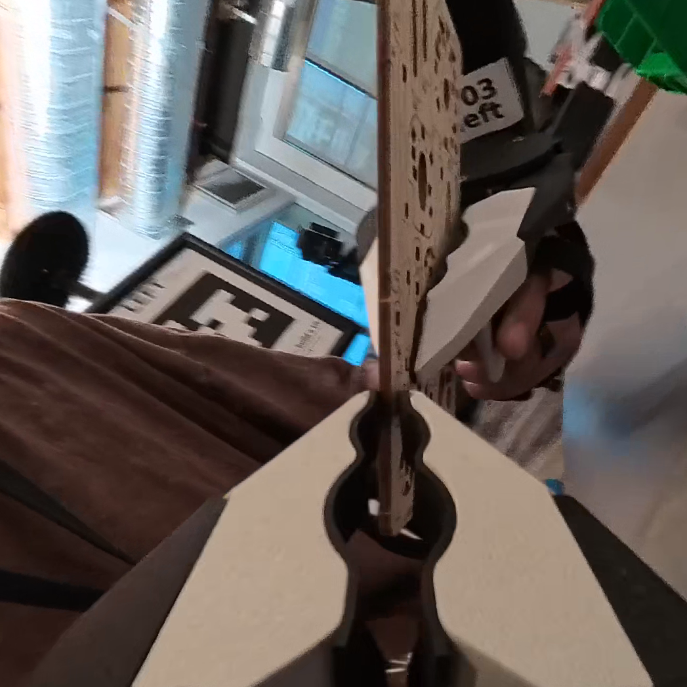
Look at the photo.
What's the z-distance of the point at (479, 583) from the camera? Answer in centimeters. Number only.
7.1
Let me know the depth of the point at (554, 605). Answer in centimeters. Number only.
6.6
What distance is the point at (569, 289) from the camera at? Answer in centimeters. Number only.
22.9
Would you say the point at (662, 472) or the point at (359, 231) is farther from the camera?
point at (359, 231)
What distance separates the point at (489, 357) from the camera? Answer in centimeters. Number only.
20.3
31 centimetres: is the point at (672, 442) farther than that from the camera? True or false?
False.
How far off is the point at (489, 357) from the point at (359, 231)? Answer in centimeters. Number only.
8.2
